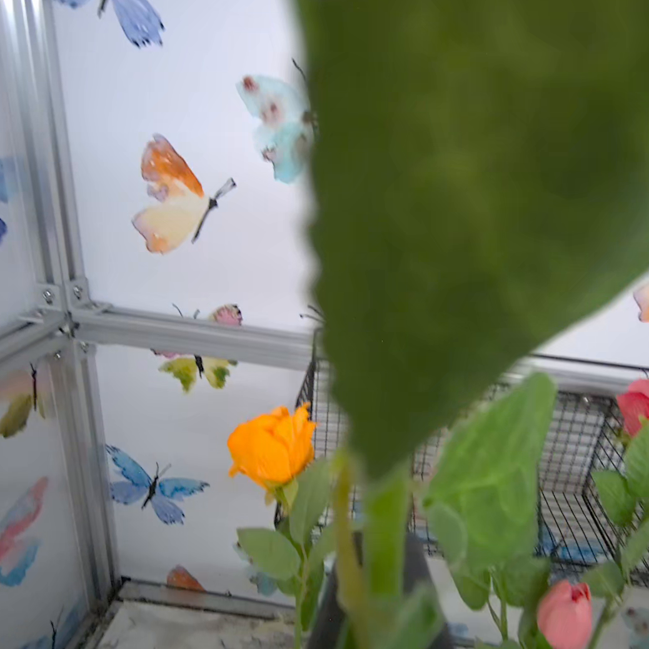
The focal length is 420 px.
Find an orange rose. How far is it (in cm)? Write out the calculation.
Position in the image: (270, 443)
Opposite edges: (231, 468), (313, 431)
Size in the image = √((313 - 231)² + (468 - 431)²) = 90 px
Physical size ≈ 6.4 cm
Distance from the camera = focal length · physical size / size in the image = 420 · 6.4 / 90 = 29.9 cm
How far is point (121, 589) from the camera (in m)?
0.60
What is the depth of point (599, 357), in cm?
48.4
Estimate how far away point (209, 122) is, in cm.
41.5
